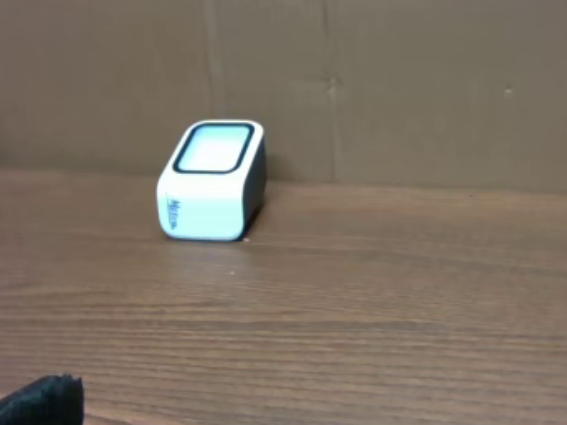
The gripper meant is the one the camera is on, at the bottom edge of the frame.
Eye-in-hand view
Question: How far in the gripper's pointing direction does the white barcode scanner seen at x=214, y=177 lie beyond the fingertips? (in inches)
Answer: About 16.1in along the axis.

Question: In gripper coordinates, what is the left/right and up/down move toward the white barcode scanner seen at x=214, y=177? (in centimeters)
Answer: Go 12.3cm to the left and 11.5cm down.

